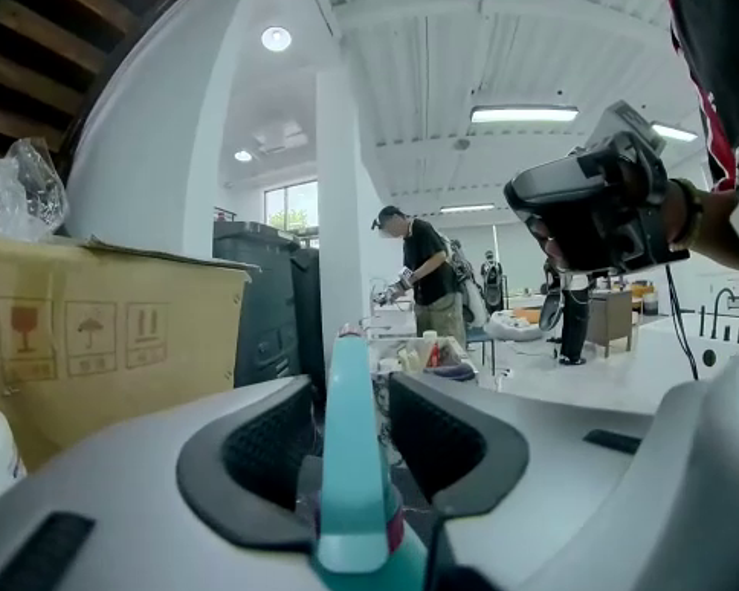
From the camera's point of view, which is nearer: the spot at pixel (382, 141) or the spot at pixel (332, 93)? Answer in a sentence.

The nearer one is the spot at pixel (332, 93).

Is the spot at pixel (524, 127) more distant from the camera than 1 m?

yes

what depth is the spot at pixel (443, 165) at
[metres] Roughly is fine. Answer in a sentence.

I'd say 3.4 m.

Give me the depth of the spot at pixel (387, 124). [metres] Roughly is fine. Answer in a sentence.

It's roughly 2.3 m from the lens.

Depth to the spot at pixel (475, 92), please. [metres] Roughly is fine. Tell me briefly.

1.7 m from the camera.

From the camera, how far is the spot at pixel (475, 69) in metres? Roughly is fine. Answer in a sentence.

The depth is 1.4 m.

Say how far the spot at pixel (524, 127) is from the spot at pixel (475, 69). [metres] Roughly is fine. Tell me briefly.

Just about 1.3 m.

